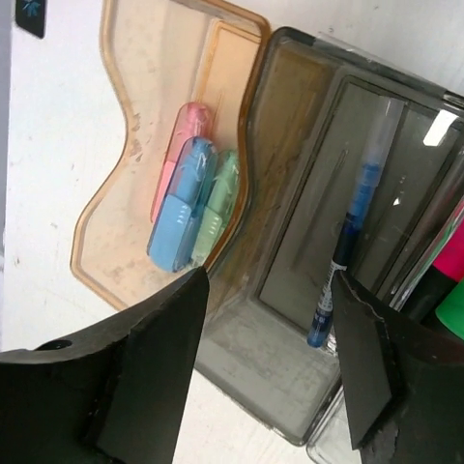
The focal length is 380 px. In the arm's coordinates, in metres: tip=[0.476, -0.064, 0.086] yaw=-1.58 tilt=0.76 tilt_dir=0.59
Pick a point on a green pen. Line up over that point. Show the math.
Green pen: at (219, 208)
Where the gripper would land: (334, 237)
Gap right in the image ≈ -0.066 m
Gap up in the image ≈ 0.012 m
Image right, in the arm's axes = (cos(yaw), sin(yaw)) = (cos(-1.58), sin(-1.58)) = (-0.009, -1.000)
Image up, in the arm's axes = (-sin(yaw), cos(yaw)) = (1.000, -0.009)
Move = gap right × image right + gap up × image up = -0.066 × (-0.009, -1.000) + 0.012 × (1.000, -0.009) = (0.013, 0.066) m
Target = tip + move = (0.476, -0.064) + (0.013, 0.066) = (0.489, 0.002) m
Distance to move = √(0.013² + 0.066²) = 0.067 m
Already lined up (within 0.02 m)? 0.067 ≥ 0.02, so no
